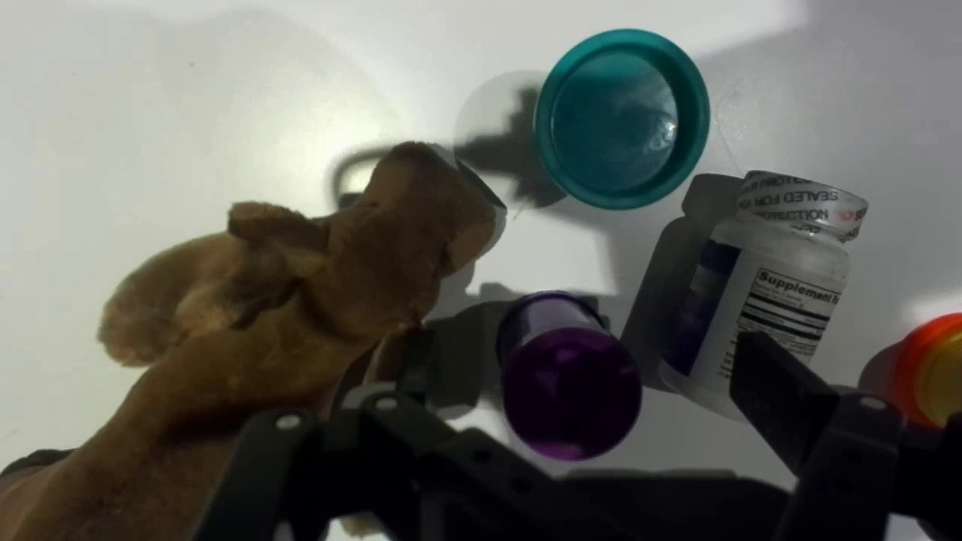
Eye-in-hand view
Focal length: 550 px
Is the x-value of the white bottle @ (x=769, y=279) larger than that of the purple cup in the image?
Yes
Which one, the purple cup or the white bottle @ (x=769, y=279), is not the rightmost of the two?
The purple cup
